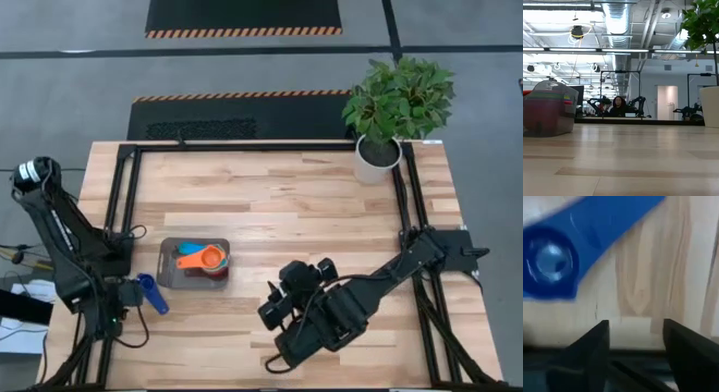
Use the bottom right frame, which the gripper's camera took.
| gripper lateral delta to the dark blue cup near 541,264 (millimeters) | 67 to the left |
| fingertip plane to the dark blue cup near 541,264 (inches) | 1.7 |
